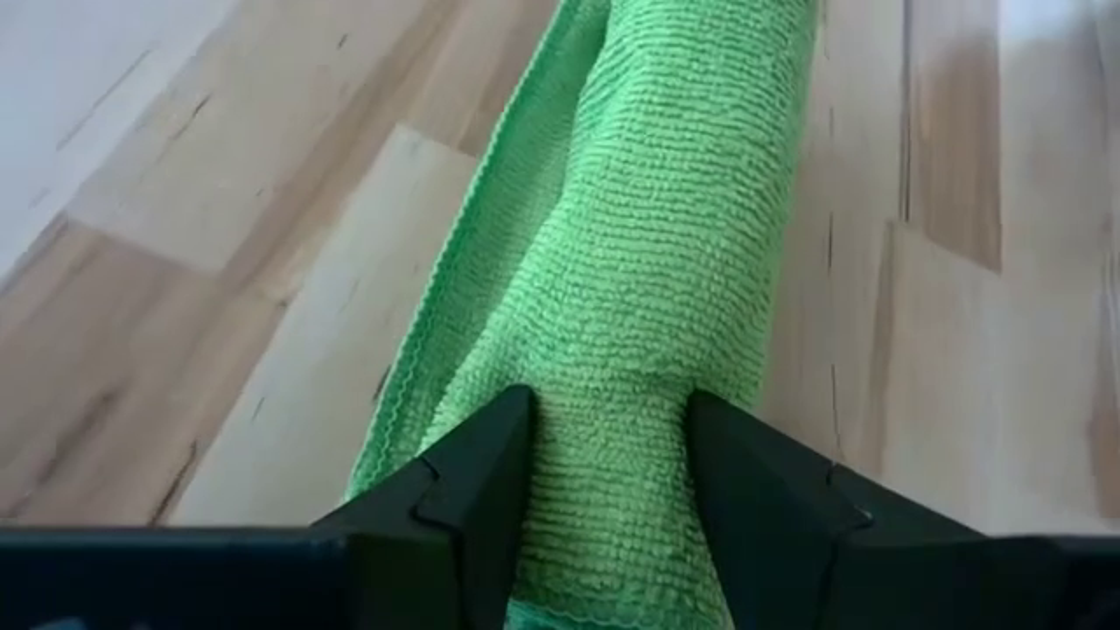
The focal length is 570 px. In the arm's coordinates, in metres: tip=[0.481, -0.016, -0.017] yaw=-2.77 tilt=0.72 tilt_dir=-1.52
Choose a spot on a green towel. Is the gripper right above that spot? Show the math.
Green towel: at (597, 300)
Spot straight below the gripper: (617, 418)
Gap right in the image ≈ -0.007 m
Gap up in the image ≈ 0.020 m
Image right, in the arm's axes = (cos(yaw), sin(yaw)) = (cos(-2.77), sin(-2.77)) = (-0.932, -0.363)
Image up, in the arm's axes = (-sin(yaw), cos(yaw)) = (0.363, -0.932)
Move = gap right × image right + gap up × image up = -0.007 × (-0.932, -0.363) + 0.020 × (0.363, -0.932) = (0.014, -0.016) m
Target = tip + move = (0.481, -0.016) + (0.014, -0.016) = (0.495, -0.032) m
Distance to move = √(0.014² + (-0.016)²) = 0.021 m
Lined up (within 0.02 m)? 0.021 ≥ 0.02, so no
